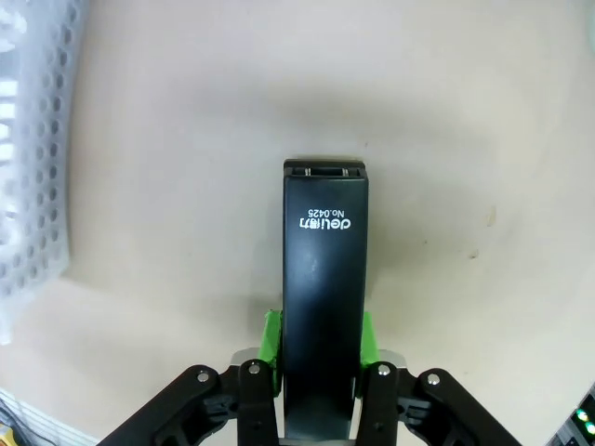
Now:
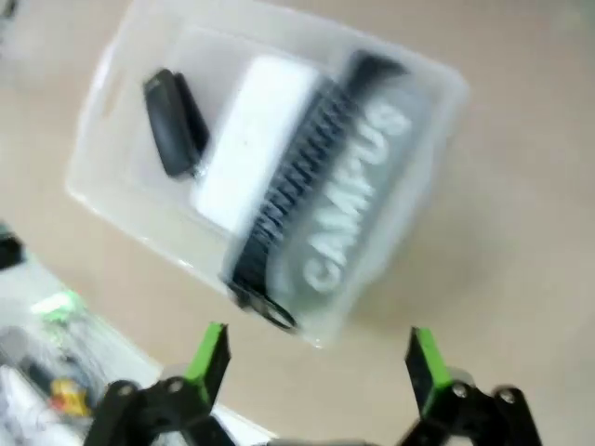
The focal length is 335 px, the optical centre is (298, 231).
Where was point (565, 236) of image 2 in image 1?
[413, 48]
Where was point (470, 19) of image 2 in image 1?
out of view
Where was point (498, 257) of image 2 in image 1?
[278, 119]
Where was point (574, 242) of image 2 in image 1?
[436, 57]
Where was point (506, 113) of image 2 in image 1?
out of view
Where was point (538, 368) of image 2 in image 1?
[446, 302]
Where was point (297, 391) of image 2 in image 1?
[108, 396]
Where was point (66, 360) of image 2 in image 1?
out of view
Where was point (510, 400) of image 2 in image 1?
on the gripper
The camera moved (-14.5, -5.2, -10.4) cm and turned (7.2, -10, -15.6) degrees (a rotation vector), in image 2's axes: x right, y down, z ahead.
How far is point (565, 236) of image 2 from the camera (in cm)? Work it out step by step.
Match in image 1: (413, 48)
Lens distortion: too large to triangulate
Depth by eye ≈ 23.2 cm
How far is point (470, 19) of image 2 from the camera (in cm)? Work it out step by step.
Match in image 1: out of view, so can't triangulate
Depth by eye ≈ 23.0 cm
